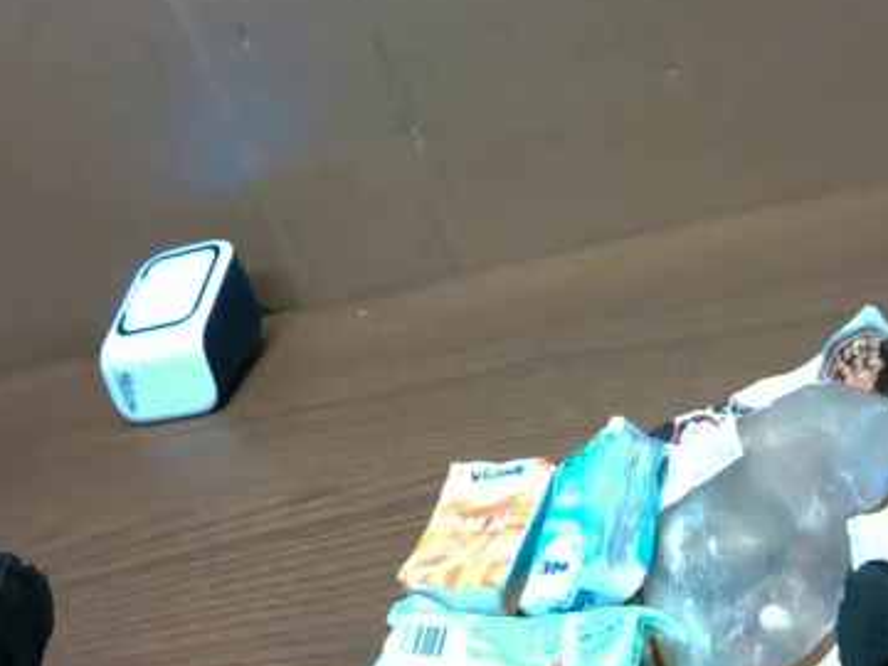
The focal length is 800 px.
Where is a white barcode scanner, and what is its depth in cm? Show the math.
Position in the image: (178, 353)
Endpoints: (101, 360), (258, 308)
Size in pixels = √((258 - 101)² + (360 - 308)²) = 165 px
True size ≈ 12.2 cm
Distance = focal length × true size / size in pixels = 800 × 12.2 / 165 = 59.2 cm
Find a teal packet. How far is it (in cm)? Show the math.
Position in the image: (600, 521)
Endpoints: (577, 609), (629, 426)
Size in pixels = √((629 - 577)² + (609 - 426)²) = 190 px
True size ≈ 7.5 cm
Distance = focal length × true size / size in pixels = 800 × 7.5 / 190 = 31.6 cm
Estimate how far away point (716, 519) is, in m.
0.293
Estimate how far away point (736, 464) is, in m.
0.301
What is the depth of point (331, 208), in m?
0.651
